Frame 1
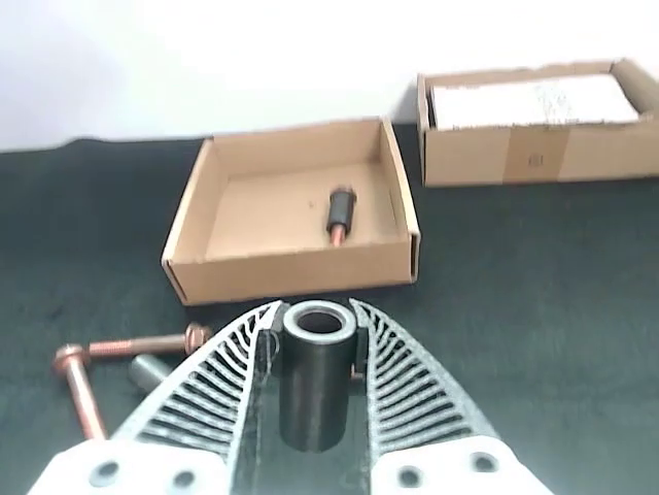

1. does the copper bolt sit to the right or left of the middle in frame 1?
Left.
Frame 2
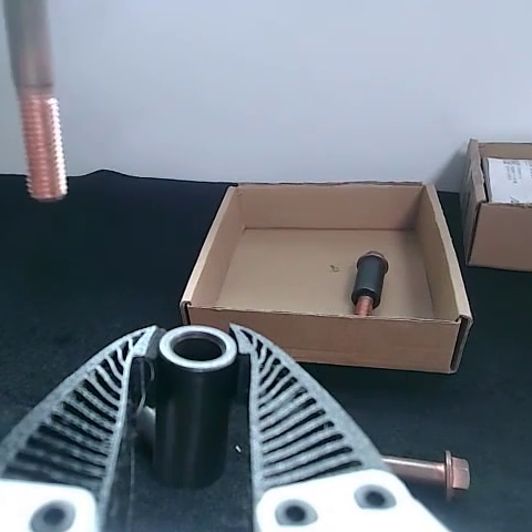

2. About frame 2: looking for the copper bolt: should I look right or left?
Right.
